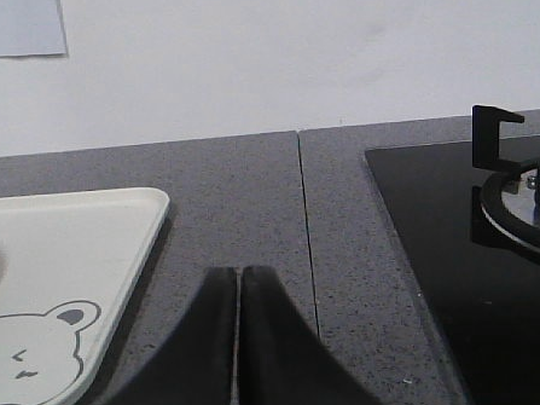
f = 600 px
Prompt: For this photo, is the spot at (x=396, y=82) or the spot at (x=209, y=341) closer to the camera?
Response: The spot at (x=209, y=341).

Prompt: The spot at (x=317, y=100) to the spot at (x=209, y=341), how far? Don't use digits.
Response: Sixty-one centimetres.

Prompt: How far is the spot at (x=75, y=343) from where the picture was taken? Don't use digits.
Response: Thirty-four centimetres.

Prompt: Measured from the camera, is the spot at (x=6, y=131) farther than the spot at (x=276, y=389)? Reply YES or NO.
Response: YES.

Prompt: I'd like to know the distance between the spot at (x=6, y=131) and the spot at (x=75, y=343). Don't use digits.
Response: Forty-three centimetres.

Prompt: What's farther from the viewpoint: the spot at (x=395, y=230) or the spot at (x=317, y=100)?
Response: The spot at (x=317, y=100).

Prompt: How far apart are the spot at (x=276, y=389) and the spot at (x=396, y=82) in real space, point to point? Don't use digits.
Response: Sixty-three centimetres.

